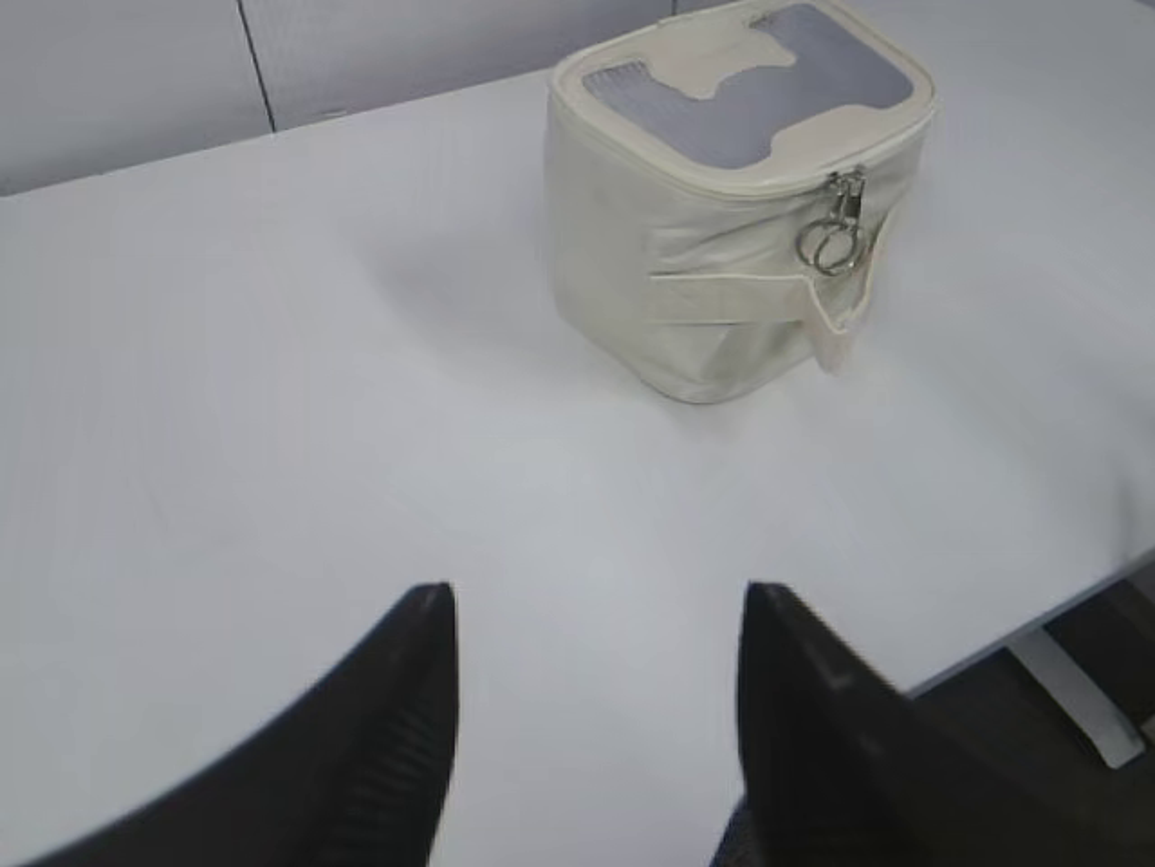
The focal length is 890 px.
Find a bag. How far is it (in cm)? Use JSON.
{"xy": [731, 145], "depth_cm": 41.1}
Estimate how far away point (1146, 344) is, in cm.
52.4
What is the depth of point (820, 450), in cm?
46.5
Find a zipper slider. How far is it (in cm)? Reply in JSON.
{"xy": [820, 233], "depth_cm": 42.3}
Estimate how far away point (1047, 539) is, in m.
0.429
